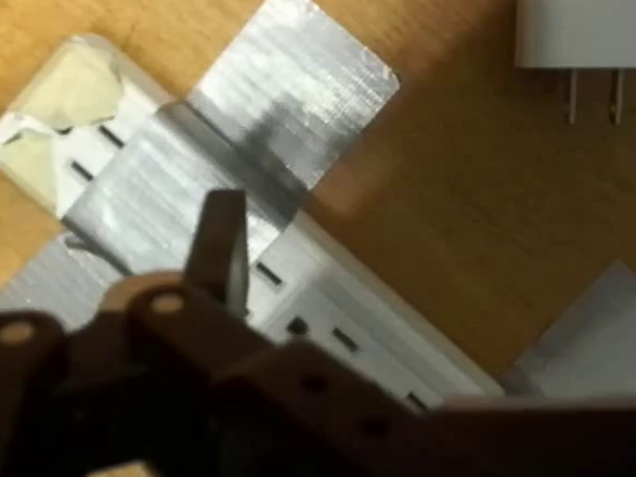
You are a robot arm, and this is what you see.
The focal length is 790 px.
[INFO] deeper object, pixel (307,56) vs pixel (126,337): Pixel (307,56).
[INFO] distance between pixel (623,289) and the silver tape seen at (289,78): 0.124 meters.
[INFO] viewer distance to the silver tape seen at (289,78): 0.240 meters.
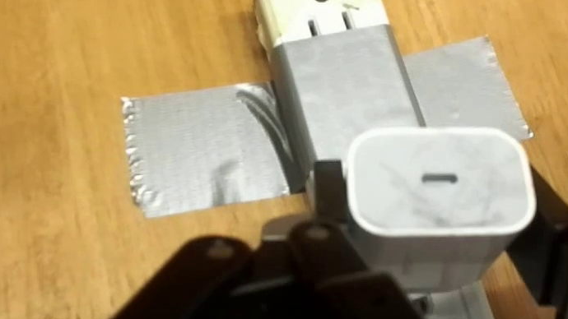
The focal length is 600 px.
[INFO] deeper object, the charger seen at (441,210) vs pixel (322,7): Pixel (322,7).
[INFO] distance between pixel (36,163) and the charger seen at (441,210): 0.157 meters.
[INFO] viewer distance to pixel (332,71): 0.213 meters.
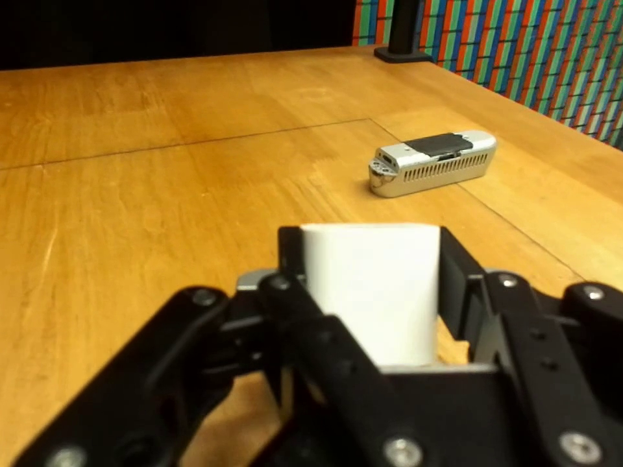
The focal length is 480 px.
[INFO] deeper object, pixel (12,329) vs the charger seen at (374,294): Pixel (12,329).
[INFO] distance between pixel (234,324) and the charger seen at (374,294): 0.044 meters.
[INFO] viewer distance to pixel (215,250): 0.242 meters.
